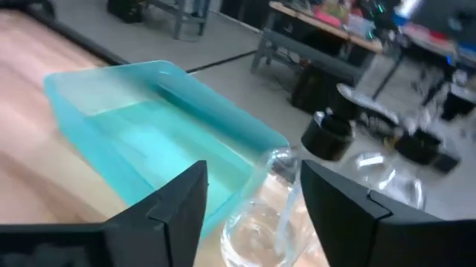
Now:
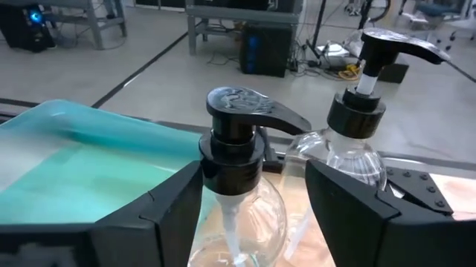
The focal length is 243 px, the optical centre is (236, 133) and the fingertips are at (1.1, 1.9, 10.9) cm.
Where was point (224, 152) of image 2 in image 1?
[326, 124]
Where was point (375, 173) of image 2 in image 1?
[415, 203]
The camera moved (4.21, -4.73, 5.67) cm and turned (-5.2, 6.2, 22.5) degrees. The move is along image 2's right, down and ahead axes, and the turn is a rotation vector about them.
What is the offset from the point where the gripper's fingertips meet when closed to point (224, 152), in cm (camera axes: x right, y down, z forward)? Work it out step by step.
Match in image 1: (326, 124)
Lens distortion: small
Corrected for the turn = (326, 124) rotated by (5.2, -6.2, -22.5) degrees = (285, 75)
Shift in y = 75 - 152 = -77 px
Pixels from centre = 75 - 133 = -58 px
Depth = (focal length × move down - pixels from centre × move ahead) / shift = (243 × (-4.73) - (-58) × 5.67) / (-77) = (-1149.39 - (-328.86)) / (-77) = -820.53 / (-77) = 10.7 cm
Right of the camera = (x - centre x) × depth / focal length = (224 - 236) × 10.7 / 243 = -0.5 cm
Down from the camera = (y - centre y) × depth / focal length = (152 - 133) × 10.7 / 243 = 0.8 cm
Offset = (right, down, depth) - fingertips = (-0.5, 0.8, 10.7) - (1.1, 1.9, 10.9) = (-1.6, -1.1, -0.2) cm
Would closing now pinch that exact spot? maybe
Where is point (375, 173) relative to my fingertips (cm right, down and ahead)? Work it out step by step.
Match in image 1: (415, 203)
Lens distortion: small
Corrected for the turn = (415, 203) rotated by (5.2, -6.2, -22.5) degrees = (384, 114)
Shift in y = 114 - 173 = -59 px
Pixels from centre = 114 - 133 = -19 px
Depth = (focal length × move down - pixels from centre × move ahead) / shift = (243 × (-4.73) - (-19) × 5.67) / (-59) = (-1149.39 - (-107.73)) / (-59) = -1041.66 / (-59) = 17.7 cm
Right of the camera = (x - centre x) × depth / focal length = (375 - 236) × 17.7 / 243 = 10.1 cm
Down from the camera = (y - centre y) × depth / focal length = (173 - 133) × 17.7 / 243 = 2.9 cm
Offset = (right, down, depth) - fingertips = (10.1, 2.9, 17.7) - (1.1, 1.9, 10.9) = (9.0, 1.0, 6.8) cm
Would closing now pinch that exact spot? no
